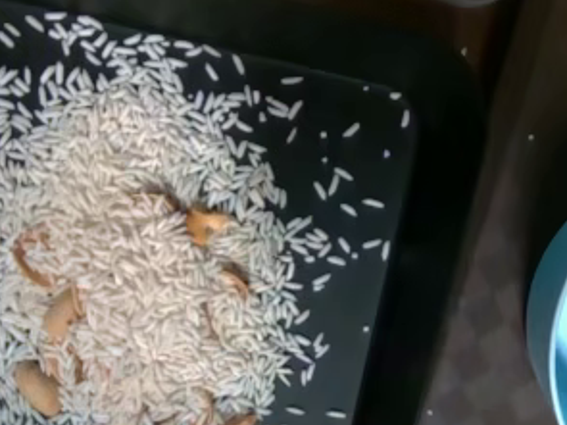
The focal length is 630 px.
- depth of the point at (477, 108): 173 mm
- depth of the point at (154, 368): 207 mm
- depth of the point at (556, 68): 211 mm
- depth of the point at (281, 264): 213 mm
